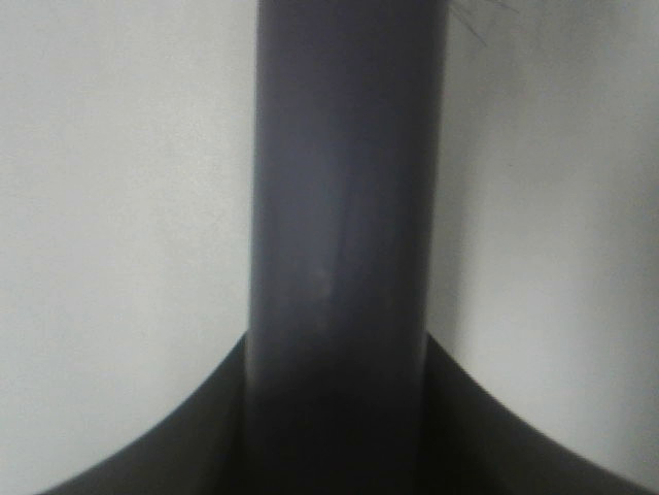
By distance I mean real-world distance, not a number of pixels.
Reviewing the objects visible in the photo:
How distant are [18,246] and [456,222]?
17.5 centimetres

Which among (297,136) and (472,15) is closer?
(297,136)

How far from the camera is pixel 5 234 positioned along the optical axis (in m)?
0.207

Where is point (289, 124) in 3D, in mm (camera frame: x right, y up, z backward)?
(-6, 16, -78)

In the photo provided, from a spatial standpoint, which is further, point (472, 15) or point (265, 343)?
point (472, 15)

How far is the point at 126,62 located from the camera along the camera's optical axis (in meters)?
0.191

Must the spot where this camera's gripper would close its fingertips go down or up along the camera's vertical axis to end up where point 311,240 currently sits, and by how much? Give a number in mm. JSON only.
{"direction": "up", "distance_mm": 30}

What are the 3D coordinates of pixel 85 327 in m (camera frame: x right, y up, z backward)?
(-0.101, -0.041, -0.216)

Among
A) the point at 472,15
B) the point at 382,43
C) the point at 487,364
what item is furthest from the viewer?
the point at 487,364

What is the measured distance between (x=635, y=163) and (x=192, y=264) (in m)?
0.176

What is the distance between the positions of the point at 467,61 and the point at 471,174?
0.137 feet

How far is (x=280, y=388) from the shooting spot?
0.264ft

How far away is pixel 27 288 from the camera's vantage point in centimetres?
21.2

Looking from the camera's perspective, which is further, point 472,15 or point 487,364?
point 487,364

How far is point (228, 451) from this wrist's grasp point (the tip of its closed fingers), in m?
0.050

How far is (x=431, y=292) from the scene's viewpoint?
0.689 feet

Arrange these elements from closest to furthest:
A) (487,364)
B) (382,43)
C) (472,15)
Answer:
(382,43) → (472,15) → (487,364)

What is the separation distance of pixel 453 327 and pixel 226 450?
156 mm

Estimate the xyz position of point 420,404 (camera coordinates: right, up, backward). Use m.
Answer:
(0.016, -0.031, -0.092)

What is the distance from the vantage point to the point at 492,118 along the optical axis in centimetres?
19.4

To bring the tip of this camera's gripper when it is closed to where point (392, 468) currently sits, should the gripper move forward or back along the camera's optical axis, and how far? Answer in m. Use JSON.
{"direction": "back", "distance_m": 0.037}

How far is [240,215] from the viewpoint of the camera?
0.668 feet

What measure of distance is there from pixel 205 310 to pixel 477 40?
149mm

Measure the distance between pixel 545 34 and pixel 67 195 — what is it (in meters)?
0.190

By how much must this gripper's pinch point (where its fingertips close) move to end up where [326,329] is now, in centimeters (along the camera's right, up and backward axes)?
(-0.1, 1.6, 4.2)

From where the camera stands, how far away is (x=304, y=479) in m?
0.080

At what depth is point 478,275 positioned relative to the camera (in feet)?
0.683
